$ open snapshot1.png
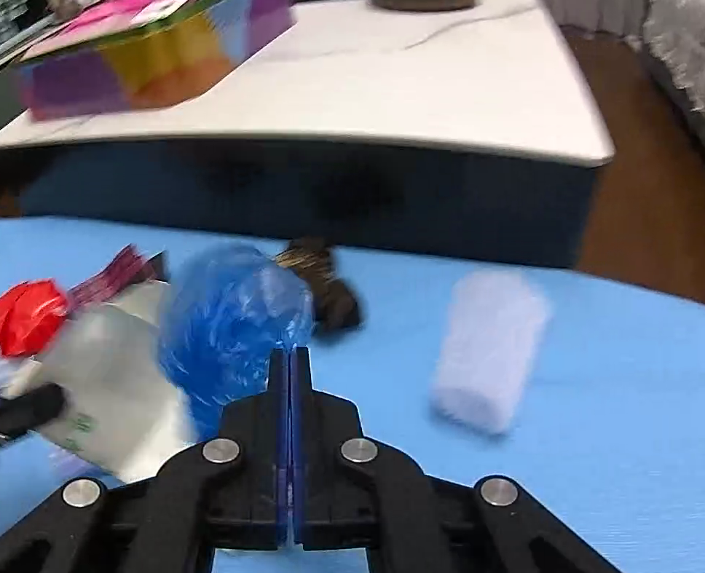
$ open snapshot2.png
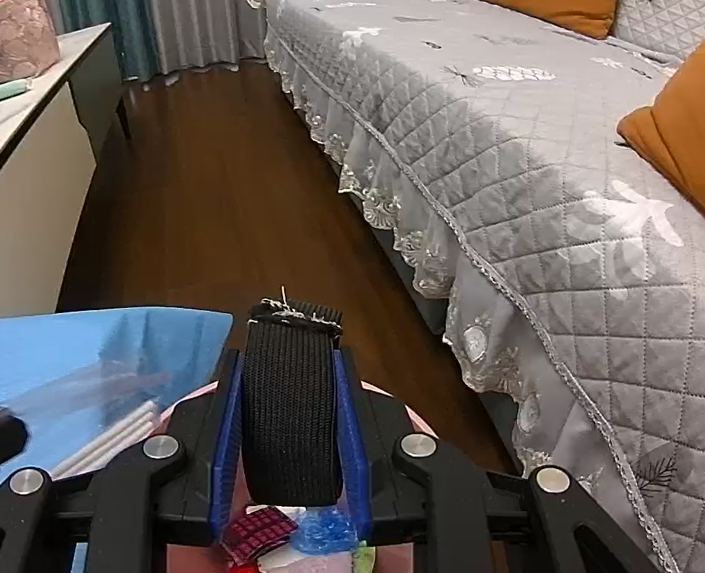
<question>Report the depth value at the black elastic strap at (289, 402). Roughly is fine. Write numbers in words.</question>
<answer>one hundred fourteen millimetres</answer>
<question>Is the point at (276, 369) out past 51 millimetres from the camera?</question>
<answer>yes</answer>
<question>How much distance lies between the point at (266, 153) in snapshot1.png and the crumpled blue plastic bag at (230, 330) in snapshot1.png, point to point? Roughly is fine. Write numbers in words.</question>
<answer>one hundred sixty-eight millimetres</answer>
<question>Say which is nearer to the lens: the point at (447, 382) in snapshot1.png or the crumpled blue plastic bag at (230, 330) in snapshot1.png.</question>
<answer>the crumpled blue plastic bag at (230, 330) in snapshot1.png</answer>
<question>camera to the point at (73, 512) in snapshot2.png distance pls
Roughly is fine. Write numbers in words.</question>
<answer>sixty millimetres</answer>
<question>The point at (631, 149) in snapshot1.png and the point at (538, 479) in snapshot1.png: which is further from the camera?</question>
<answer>the point at (631, 149) in snapshot1.png</answer>
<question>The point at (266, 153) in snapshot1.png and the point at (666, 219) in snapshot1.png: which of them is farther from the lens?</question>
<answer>the point at (666, 219) in snapshot1.png</answer>
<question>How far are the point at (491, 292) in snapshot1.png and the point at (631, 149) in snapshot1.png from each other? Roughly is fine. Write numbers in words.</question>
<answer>nine hundred ninety-six millimetres</answer>
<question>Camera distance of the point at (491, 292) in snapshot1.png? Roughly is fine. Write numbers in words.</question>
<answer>two hundred forty-two millimetres</answer>
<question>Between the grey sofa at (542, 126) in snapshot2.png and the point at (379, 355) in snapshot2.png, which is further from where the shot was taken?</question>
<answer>the point at (379, 355) in snapshot2.png</answer>
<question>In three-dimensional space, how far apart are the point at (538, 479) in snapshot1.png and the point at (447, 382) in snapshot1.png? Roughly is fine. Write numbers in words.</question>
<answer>seventy-three millimetres</answer>
